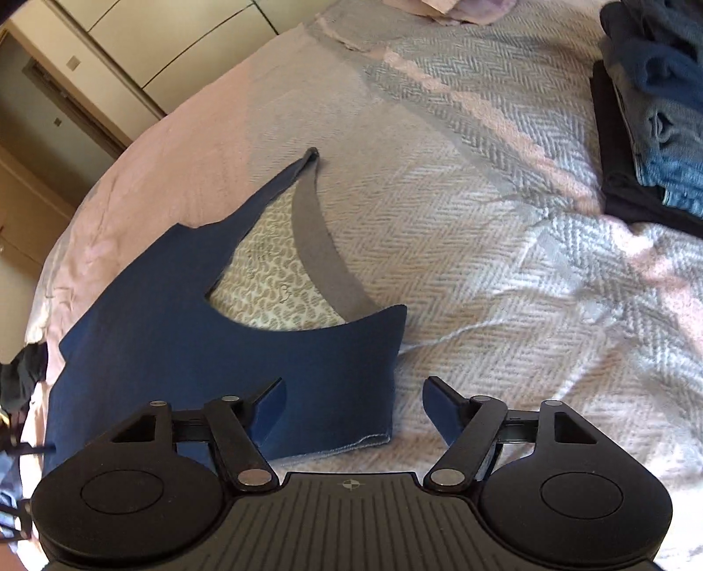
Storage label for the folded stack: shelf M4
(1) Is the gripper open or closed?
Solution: The gripper is open, with a wide gap between its two fingers.
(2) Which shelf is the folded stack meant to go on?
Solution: Shelf M4
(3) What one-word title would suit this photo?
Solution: Laundry
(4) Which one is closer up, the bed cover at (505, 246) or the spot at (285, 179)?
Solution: The bed cover.
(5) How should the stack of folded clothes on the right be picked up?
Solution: Support it from underneath and keep it level so the folded layers don't slide apart.
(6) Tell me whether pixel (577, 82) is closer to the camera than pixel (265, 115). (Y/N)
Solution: Y
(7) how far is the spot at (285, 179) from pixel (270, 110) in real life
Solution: About 251mm.
